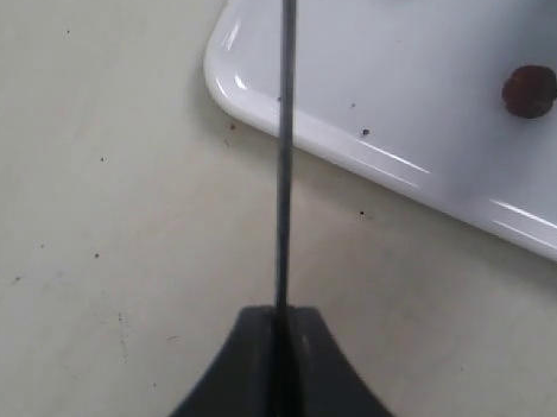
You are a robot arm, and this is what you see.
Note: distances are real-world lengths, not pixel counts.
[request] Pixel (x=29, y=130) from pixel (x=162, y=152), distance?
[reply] Approx. 75 mm.
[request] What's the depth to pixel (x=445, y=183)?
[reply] Approx. 295 mm.
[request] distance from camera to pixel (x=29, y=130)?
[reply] Approx. 321 mm.
